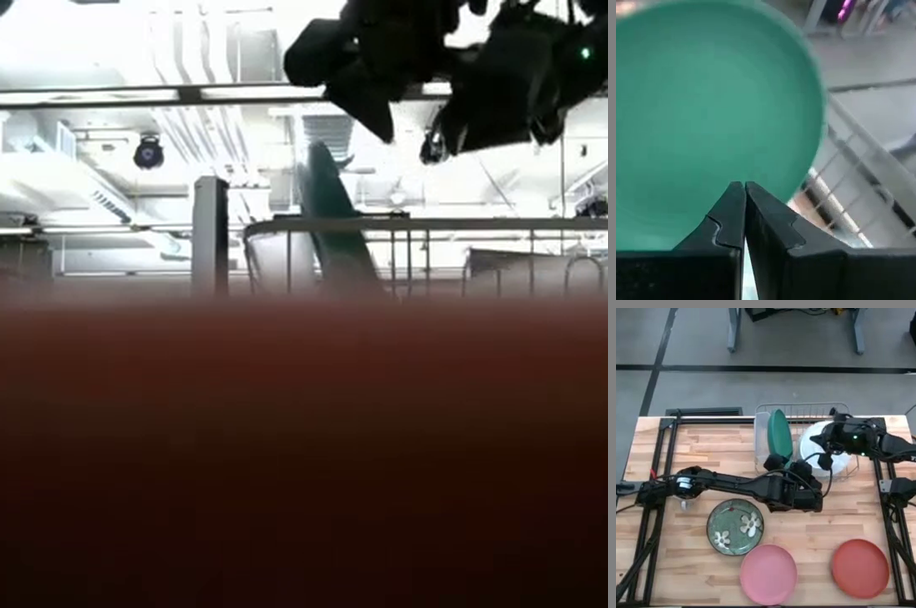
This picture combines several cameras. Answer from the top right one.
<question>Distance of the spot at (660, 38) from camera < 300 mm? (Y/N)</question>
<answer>Y</answer>
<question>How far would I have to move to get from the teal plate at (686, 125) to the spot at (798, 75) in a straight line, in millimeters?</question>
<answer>It's about 106 mm.</answer>
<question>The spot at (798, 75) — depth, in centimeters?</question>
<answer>Its depth is about 24.4 cm.</answer>
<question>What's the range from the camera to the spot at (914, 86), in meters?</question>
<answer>Its depth is about 2.753 m.</answer>
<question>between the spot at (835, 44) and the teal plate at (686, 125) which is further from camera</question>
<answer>That's the spot at (835, 44).</answer>
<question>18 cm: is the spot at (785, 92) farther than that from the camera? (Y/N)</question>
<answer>Y</answer>
